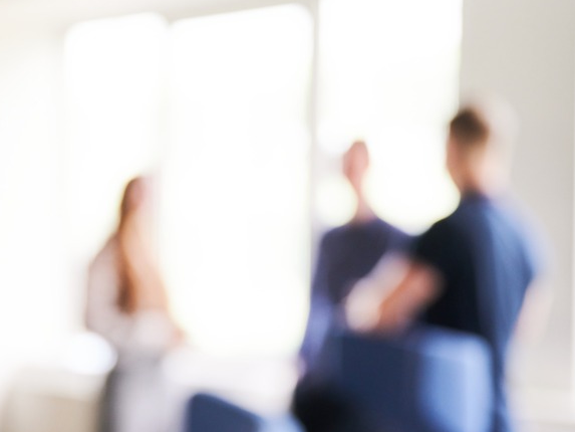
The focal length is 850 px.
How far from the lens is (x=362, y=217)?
3.37m

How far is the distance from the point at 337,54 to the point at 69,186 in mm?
1714

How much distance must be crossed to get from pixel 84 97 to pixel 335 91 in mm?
1525

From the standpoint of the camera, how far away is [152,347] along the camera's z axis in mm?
3303

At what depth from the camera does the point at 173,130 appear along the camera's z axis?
14.5 ft

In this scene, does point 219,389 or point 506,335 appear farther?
point 219,389

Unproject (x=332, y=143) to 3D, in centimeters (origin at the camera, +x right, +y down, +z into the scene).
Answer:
(21, -34, 396)

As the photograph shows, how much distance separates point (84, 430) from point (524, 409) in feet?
6.96

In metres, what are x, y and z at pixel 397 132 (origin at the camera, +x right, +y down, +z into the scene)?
(0.48, -0.37, 3.76)

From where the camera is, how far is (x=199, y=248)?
4.31 meters

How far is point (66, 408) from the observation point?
4207 millimetres

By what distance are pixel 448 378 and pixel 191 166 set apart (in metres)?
2.86

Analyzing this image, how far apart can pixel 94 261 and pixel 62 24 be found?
187 cm

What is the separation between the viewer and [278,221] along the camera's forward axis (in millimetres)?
4100

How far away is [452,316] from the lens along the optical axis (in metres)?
2.21

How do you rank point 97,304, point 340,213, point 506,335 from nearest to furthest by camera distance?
1. point 506,335
2. point 97,304
3. point 340,213

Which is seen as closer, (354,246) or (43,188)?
(354,246)

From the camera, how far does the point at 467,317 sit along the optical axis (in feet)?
7.17

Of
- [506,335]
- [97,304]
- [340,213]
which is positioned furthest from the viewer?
[340,213]

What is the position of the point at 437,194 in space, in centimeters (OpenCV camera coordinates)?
(63, -9, 366)

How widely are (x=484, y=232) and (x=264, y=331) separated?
2095mm

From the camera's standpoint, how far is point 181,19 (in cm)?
441

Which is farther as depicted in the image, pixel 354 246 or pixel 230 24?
pixel 230 24
